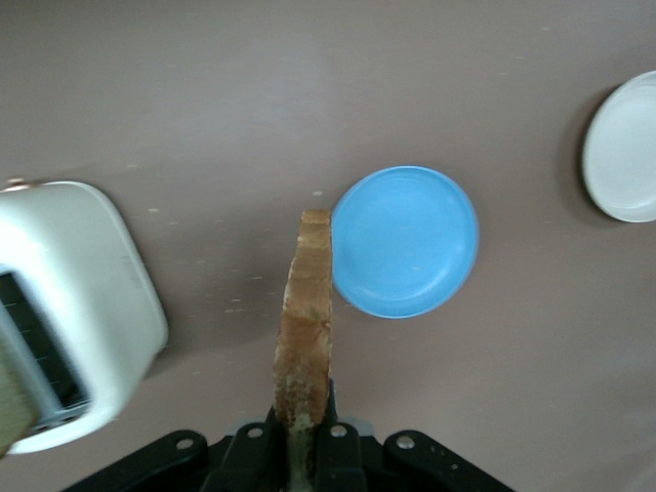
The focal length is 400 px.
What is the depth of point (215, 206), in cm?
47.9
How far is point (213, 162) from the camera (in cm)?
46.6
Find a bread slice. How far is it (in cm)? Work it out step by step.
Pixel: (301, 364)
Opposite edges: (276, 348), (330, 351)
Apparent span = sqrt((330 - 276)^2 + (351 - 348)^2) = 54 px
Actual span ≈ 1.7 cm
Depth = focal length * actual span / apparent span = 400 * 1.7 / 54 = 12.6 cm
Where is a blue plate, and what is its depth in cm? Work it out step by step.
Pixel: (404, 224)
Opposite edges: (405, 166), (405, 317)
Apparent span = 317 - 166 = 151 px
Actual span ≈ 19.8 cm
Depth = focal length * actual span / apparent span = 400 * 19.8 / 151 = 52.5 cm
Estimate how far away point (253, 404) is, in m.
0.551
